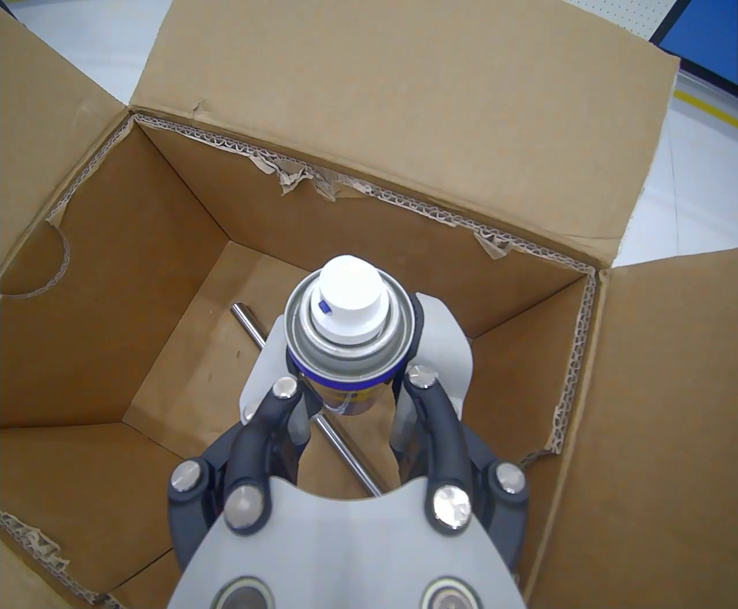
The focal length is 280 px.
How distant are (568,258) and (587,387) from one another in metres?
0.063

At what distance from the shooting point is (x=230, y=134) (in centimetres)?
15.8

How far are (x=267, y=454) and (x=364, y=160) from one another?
0.455 ft

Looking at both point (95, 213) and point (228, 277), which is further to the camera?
point (228, 277)

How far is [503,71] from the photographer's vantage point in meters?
0.133

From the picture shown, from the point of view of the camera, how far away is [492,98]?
134 millimetres

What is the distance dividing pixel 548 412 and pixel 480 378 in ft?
0.296

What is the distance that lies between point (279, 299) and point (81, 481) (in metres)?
0.194

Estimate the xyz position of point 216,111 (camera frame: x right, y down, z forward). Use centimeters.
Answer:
(-8.6, -11.5, 15.6)

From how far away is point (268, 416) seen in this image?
7.9cm

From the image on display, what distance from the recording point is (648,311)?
0.109m

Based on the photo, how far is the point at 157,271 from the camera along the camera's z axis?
0.237m

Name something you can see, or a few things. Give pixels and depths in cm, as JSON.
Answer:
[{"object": "cylindrical metal spray can", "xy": [351, 338], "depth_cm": 7.6}, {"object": "corrugated cardboard box", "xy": [403, 248], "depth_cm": 18.5}]

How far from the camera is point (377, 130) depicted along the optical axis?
0.143 m

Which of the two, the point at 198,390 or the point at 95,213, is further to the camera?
the point at 198,390

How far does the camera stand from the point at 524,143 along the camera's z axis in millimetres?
134

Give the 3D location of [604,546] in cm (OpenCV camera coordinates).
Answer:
(8.4, 8.2, 8.9)

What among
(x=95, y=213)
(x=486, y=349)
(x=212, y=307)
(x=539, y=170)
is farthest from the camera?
(x=212, y=307)
